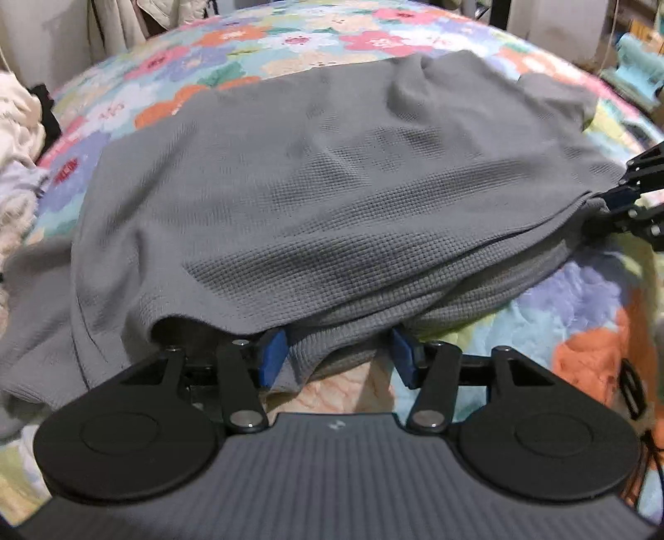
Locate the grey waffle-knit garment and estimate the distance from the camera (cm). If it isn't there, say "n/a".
[332, 187], 18 cm
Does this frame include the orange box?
No
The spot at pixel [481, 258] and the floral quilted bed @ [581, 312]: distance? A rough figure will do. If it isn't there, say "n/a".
Around 9 cm
